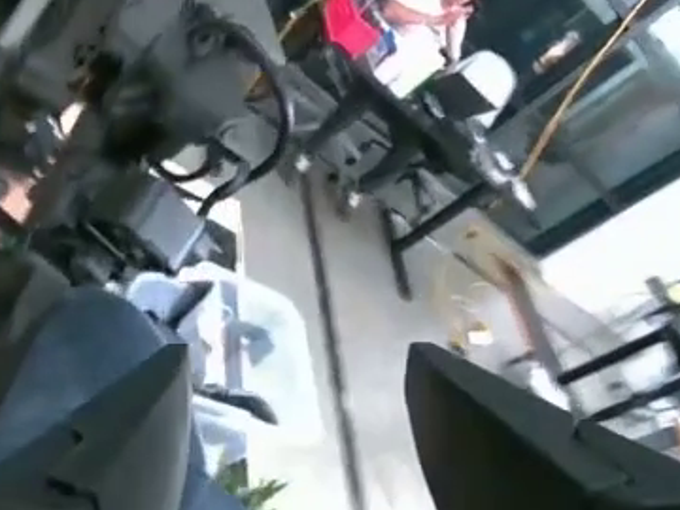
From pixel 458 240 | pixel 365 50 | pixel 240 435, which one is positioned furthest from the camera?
pixel 458 240

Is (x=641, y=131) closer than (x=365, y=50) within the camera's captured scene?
No

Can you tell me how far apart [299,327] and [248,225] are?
211.8 cm

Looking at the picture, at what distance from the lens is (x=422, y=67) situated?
2.596m

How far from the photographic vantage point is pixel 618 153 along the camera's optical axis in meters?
5.438

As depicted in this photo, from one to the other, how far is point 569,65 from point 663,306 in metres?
1.832

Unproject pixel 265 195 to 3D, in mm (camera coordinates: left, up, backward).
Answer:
(384, 300, -3061)

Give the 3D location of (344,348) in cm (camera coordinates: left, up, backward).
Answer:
(-1.1, -43.1, -284.3)

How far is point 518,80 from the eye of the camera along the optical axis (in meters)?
4.546

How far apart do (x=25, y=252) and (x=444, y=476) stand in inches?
10.39

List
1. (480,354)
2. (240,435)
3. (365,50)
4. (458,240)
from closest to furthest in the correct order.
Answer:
(240,435)
(365,50)
(480,354)
(458,240)

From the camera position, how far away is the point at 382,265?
361.6 cm

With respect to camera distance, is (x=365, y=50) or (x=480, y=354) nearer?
(x=365, y=50)

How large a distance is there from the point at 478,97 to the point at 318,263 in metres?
1.086

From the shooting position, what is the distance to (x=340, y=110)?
322.5cm

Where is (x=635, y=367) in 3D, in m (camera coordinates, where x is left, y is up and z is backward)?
(-1.799, -0.696, -4.039)

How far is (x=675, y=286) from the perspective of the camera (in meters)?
3.722

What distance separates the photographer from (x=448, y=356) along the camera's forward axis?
100 mm

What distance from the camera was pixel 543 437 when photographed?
0.238 feet

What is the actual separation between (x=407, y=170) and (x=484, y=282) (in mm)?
1166

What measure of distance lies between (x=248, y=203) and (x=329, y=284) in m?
0.569

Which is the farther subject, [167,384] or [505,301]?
[505,301]

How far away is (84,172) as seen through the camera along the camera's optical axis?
0.326m
